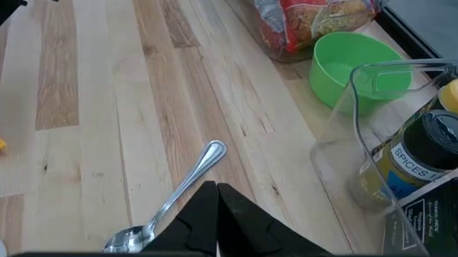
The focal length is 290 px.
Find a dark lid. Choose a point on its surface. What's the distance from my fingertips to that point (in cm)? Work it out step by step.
Where the fingertips would meet: pixel (219, 196), depth ~ 10.9 cm
Dark lid: pixel (440, 134), depth ~ 21.1 cm
Ahead = object depth - fingertip depth = 21.1 - 10.9 = 10.2 cm
Right of the fingertips ~ 17.3 cm
Down from the fingertips ~ -2.8 cm
Straight-line distance = sqrt(ahead**2 + right**2 + down**2) = sqrt(10.2**2 + 17.3**2 + (-2.8)**2) = 20.3 cm
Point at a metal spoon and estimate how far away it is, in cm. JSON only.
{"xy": [128, 242], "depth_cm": 23.6}
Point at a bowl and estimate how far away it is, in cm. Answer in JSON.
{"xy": [345, 50], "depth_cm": 39.9}
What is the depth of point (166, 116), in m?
0.339
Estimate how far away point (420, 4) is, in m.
2.463
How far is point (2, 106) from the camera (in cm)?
32.6
